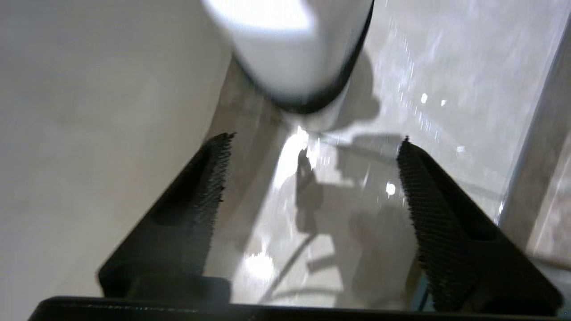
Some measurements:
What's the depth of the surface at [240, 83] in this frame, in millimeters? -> 343
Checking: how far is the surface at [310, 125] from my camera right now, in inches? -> 12.8
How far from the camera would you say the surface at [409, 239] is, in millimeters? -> 298
